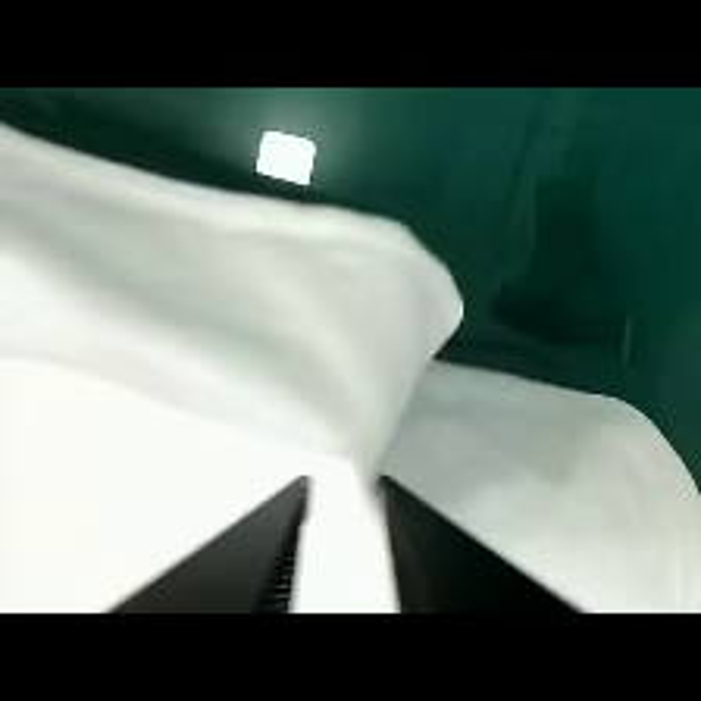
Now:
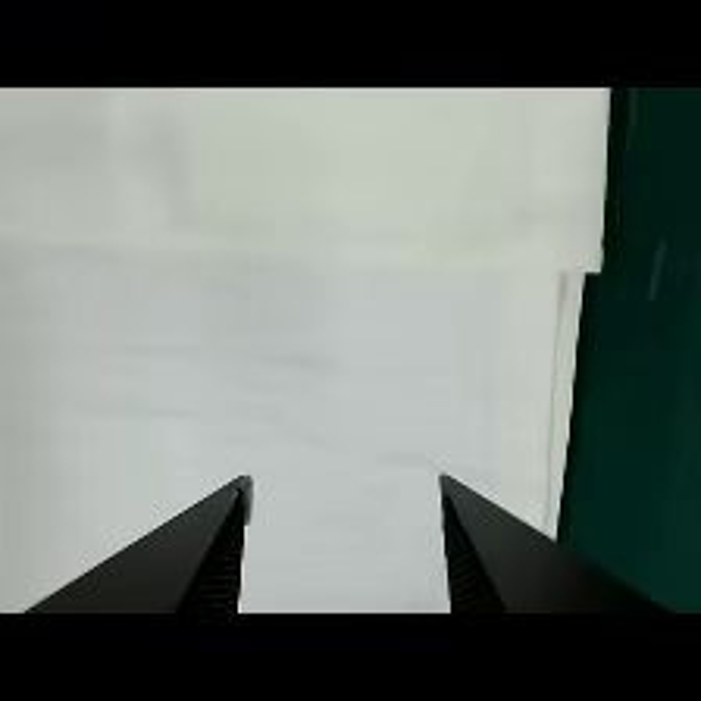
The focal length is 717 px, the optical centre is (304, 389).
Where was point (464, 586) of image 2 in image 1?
on the gripper
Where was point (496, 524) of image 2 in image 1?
on the gripper
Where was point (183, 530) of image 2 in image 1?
on the gripper
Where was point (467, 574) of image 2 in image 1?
on the gripper
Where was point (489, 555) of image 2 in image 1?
on the gripper
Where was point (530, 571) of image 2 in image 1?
on the gripper
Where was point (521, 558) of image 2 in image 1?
on the gripper
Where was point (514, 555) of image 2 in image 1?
on the gripper
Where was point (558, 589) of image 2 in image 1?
on the gripper
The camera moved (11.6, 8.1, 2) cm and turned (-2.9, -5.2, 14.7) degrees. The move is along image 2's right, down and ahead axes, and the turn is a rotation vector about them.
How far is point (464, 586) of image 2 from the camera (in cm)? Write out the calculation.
In image 1: it moves with the camera, so can't triangulate
Depth ≈ 14.4 cm
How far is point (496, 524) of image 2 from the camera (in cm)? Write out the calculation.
In image 1: it moves with the camera, so can't triangulate
Depth ≈ 13.6 cm
